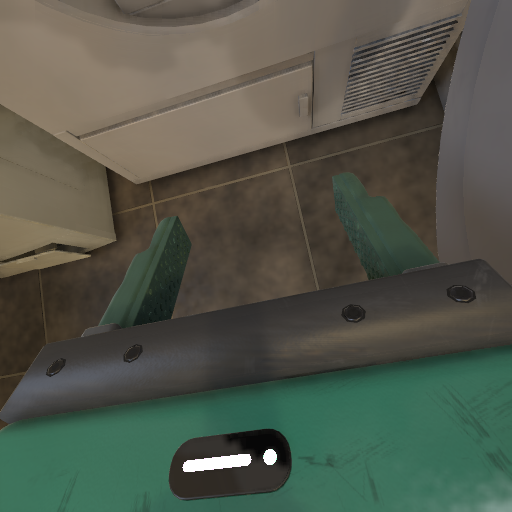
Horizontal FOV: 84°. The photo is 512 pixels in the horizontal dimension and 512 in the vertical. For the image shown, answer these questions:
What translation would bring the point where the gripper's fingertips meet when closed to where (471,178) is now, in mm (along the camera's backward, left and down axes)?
(-73, -169, -38)

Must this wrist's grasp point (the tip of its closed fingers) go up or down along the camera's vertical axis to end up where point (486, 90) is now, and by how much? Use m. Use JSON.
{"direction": "up", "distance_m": 0.099}

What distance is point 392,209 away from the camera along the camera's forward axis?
0.104m

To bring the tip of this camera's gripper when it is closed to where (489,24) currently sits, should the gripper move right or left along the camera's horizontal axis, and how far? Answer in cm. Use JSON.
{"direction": "right", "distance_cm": 17.9}

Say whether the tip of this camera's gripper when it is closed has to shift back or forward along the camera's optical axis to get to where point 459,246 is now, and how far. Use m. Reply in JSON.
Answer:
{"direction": "forward", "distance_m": 0.098}

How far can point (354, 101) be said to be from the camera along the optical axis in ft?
1.606

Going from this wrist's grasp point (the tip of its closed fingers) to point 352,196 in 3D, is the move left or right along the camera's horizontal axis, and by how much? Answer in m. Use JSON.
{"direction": "right", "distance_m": 0.040}

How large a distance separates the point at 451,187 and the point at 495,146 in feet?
0.245

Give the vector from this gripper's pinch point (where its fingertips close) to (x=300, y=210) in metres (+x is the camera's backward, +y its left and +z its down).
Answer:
(-0.425, -0.090, -0.069)

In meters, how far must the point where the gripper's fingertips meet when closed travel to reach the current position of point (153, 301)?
0.071

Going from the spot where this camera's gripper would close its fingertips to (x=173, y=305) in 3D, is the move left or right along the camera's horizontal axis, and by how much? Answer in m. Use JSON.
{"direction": "left", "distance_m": 0.036}

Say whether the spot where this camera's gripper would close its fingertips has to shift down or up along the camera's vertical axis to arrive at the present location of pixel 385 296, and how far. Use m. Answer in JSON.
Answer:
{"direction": "down", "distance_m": 0.032}

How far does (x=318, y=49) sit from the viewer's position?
0.368 meters

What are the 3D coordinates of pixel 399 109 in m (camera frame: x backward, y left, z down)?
(-0.560, -0.282, -0.288)

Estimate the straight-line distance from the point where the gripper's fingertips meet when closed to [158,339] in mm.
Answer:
97

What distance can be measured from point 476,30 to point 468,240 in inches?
6.93

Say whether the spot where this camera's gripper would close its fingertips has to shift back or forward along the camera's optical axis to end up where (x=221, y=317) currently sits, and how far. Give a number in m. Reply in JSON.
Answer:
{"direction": "back", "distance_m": 0.083}

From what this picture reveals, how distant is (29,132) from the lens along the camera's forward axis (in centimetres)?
46.5

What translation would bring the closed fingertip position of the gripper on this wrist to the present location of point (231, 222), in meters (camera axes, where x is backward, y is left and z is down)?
(-0.448, 0.052, -0.047)
